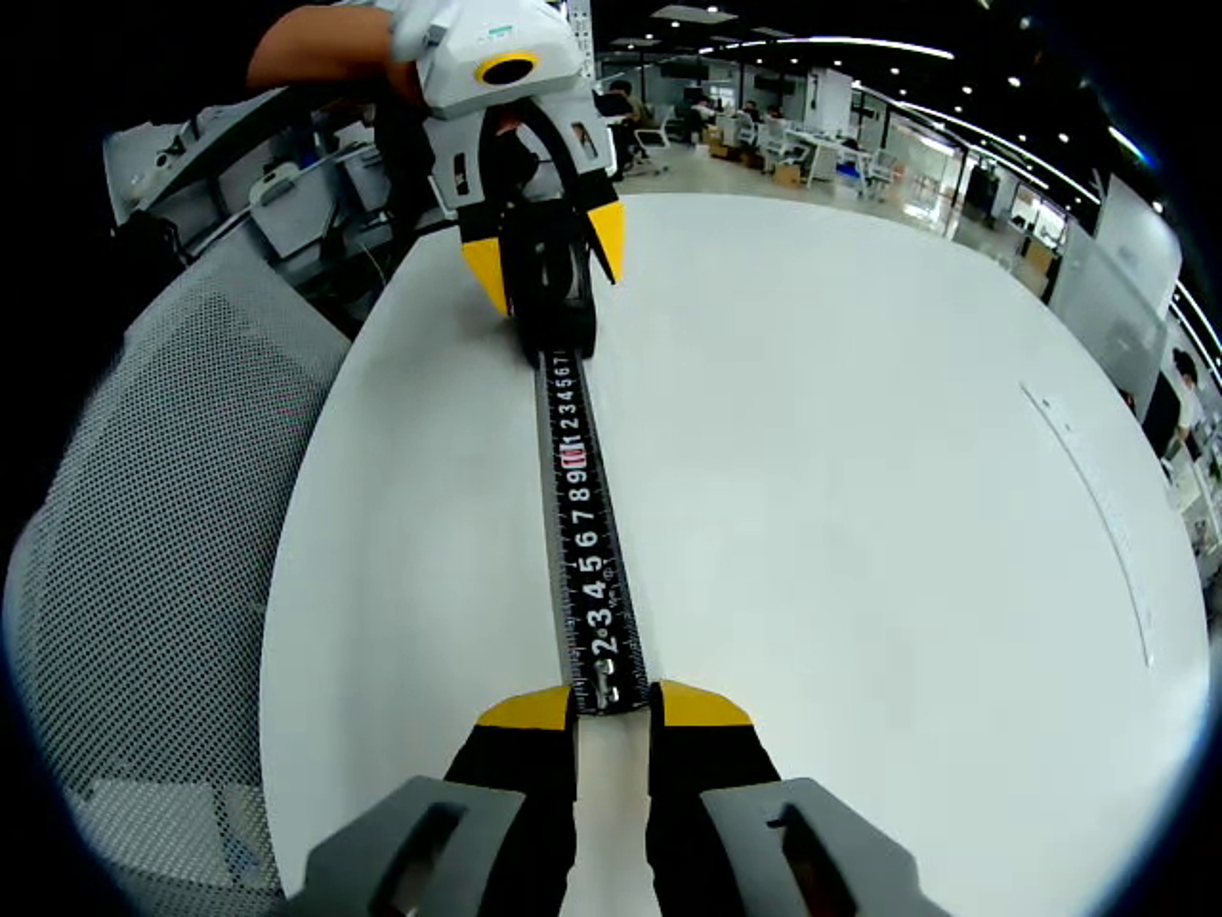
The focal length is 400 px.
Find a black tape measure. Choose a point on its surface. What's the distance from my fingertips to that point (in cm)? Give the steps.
Where the fingertips would meet: at (630, 668), depth ≈ 12.5 cm
Black tape measure: at (596, 602), depth ≈ 13.4 cm
Forward = object depth - fingertip depth = 13.4 - 12.5 = 0.9 cm
Right of the fingertips ≈ -1.1 cm
Down from the fingertips ≈ -2.1 cm
Total distance = sqrt(forward^2 + right^2 + down^2) = sqrt(0.9^2 + (-1.1)^2 + (-2.1)^2) = 2.5 cm
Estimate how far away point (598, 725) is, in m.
0.117
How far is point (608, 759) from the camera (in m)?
0.110
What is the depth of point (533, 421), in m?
0.192
